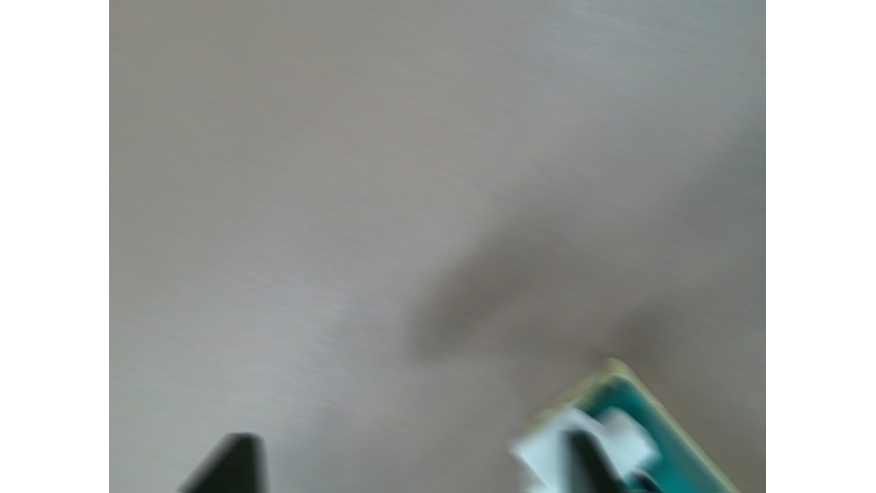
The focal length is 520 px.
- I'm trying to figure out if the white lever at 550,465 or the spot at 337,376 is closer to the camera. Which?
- The white lever at 550,465 is closer to the camera.
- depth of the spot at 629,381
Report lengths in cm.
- That's 17.5cm.
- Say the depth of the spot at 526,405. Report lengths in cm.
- 19.7cm.
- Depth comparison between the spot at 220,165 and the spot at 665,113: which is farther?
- The spot at 220,165 is further away.
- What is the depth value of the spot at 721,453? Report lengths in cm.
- It's about 18.3cm away.
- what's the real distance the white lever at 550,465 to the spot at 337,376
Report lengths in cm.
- About 9.6cm, straight-line.
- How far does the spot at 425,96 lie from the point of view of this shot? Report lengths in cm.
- The spot at 425,96 sits about 19.1cm away.
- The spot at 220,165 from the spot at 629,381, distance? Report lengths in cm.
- They're about 17.9cm apart.
